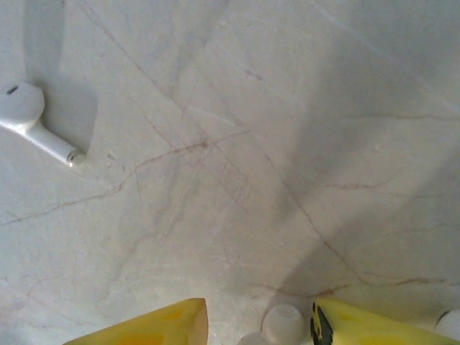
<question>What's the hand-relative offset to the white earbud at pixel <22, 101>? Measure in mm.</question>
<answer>Go 74 millimeters left, 55 millimeters up and 33 millimeters forward.</answer>
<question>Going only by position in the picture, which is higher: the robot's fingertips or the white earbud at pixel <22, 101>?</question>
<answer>In the picture, the white earbud at pixel <22, 101> appears higher than the robot's fingertips.</answer>
